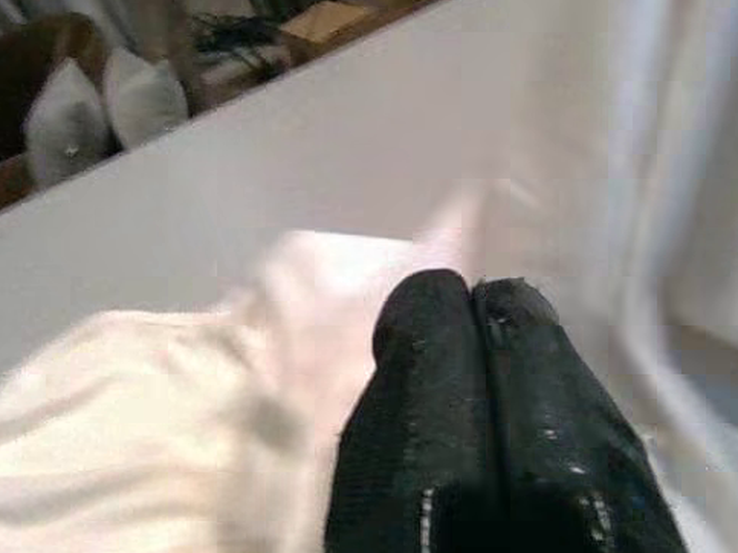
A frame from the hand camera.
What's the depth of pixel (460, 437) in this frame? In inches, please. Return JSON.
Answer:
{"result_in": 2.4}
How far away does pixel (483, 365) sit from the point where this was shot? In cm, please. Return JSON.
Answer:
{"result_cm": 7.4}
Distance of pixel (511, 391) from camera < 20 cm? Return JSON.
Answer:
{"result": true}
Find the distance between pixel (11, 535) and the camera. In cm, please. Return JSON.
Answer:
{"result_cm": 26.9}
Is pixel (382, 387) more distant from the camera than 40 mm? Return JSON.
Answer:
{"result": true}
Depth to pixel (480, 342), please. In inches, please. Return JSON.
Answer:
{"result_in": 3.1}
